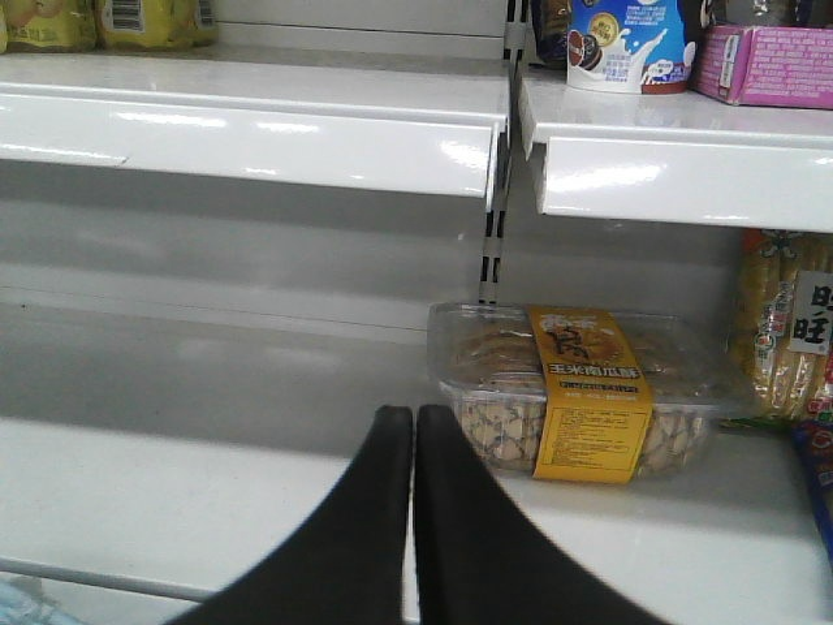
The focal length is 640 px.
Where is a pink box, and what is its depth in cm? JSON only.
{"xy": [764, 65], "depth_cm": 29.8}
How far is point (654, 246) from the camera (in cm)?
62.2
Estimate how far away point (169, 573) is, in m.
0.415
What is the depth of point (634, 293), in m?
0.642
